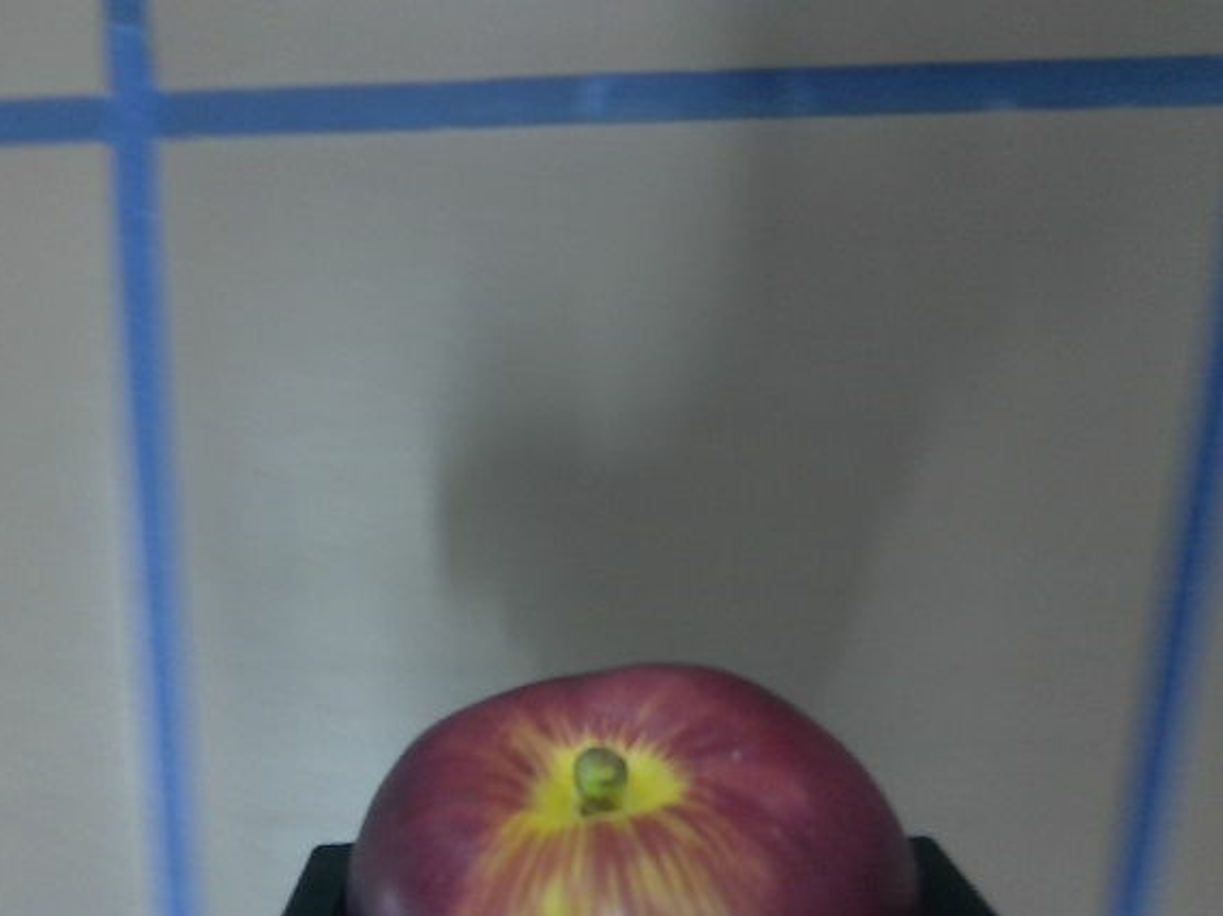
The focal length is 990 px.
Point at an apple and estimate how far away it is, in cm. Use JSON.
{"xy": [638, 846], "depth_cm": 10.8}
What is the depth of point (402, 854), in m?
0.117
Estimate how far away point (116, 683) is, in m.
0.241
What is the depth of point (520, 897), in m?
0.106
